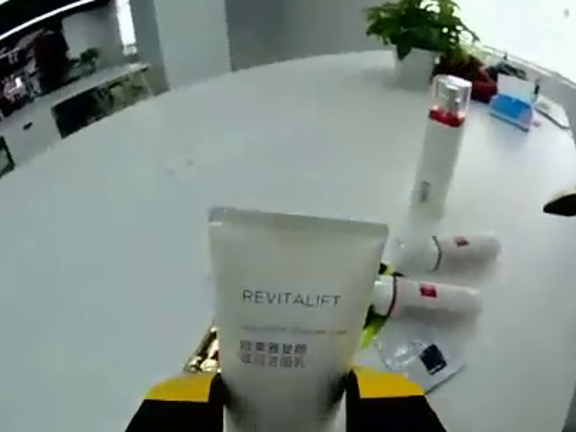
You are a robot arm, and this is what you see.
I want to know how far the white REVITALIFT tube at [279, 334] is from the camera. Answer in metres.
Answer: around 0.094 metres
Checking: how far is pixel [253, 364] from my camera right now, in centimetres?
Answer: around 9.6 centimetres
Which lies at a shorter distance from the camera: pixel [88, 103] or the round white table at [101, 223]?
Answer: the round white table at [101, 223]
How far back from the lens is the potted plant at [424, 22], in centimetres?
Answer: around 74.7 centimetres
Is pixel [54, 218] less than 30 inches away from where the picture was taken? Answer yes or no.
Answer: yes
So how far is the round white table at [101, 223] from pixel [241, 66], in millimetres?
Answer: around 3395 millimetres
